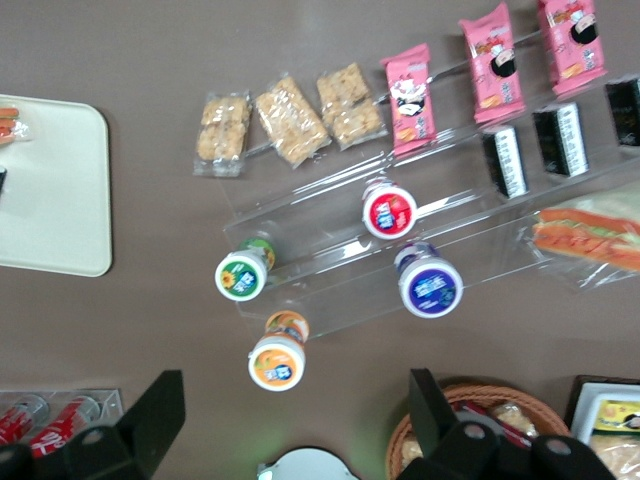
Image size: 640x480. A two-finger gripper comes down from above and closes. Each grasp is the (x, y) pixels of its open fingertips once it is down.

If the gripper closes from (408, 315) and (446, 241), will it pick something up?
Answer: Yes

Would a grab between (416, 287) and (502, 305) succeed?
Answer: No

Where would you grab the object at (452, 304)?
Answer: [[391, 297], [461, 261]]

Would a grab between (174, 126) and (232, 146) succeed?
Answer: No

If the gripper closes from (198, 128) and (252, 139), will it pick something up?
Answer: Yes

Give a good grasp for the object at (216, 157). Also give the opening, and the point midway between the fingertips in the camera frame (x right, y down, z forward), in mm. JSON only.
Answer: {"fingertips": [[196, 131], [254, 138]], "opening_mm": 84, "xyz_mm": [-140, -149, 542]}

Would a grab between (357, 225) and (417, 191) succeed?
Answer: Yes

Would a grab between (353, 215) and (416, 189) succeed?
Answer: Yes

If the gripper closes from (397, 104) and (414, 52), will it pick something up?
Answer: No

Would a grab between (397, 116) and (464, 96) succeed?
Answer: No

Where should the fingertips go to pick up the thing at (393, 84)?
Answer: [[380, 110], [433, 100]]

